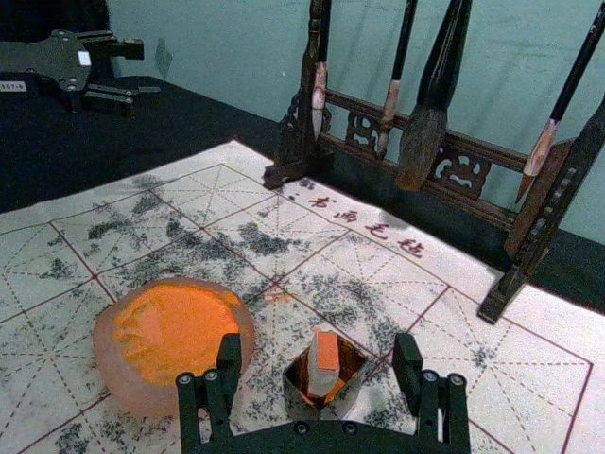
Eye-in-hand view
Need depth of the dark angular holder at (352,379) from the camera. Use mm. Around 182 millimeters.
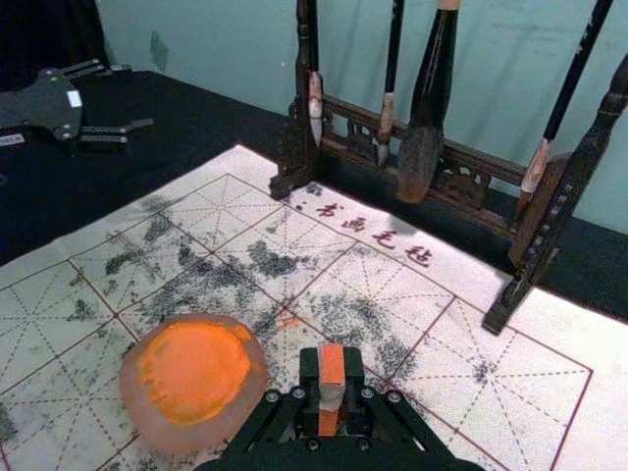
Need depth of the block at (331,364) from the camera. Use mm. Around 151 millimeters.
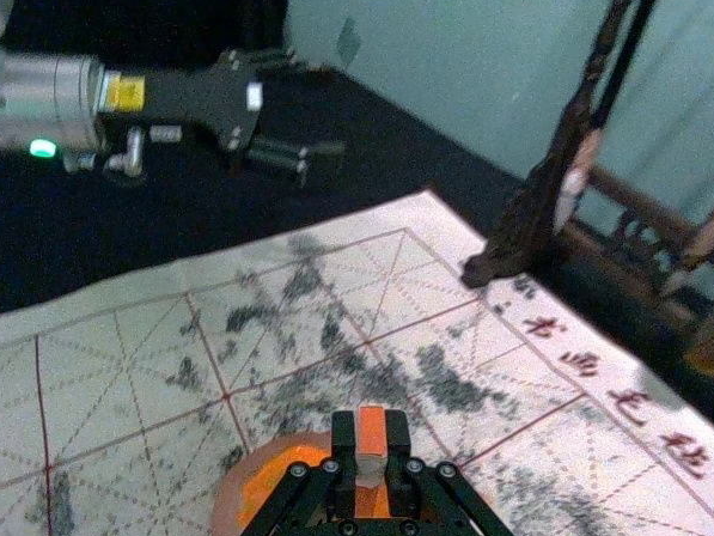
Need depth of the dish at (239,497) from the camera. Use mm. Around 223 millimeters.
